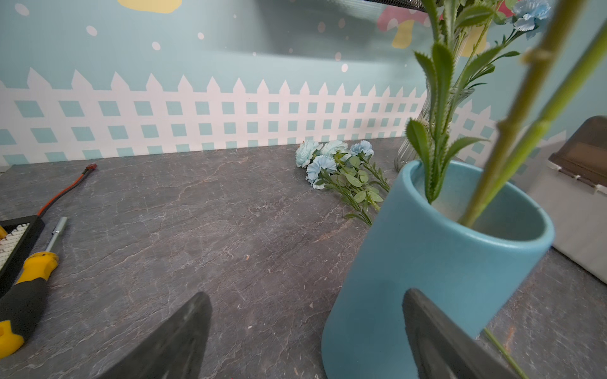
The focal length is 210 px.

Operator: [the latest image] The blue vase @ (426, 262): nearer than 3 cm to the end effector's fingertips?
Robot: nope
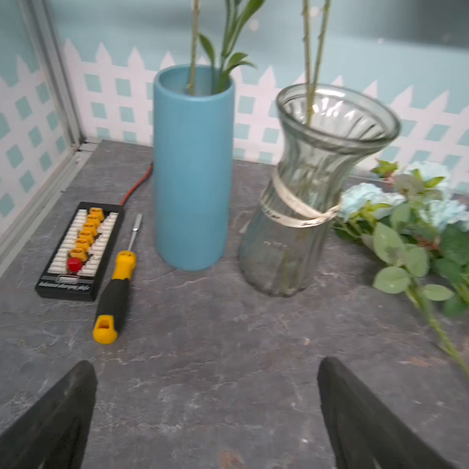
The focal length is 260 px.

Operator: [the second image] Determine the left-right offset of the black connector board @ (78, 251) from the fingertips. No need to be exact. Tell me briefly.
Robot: For the black connector board @ (78, 251): 16 cm left.
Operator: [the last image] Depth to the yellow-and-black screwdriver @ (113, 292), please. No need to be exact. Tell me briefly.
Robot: It's roughly 30 cm from the lens.
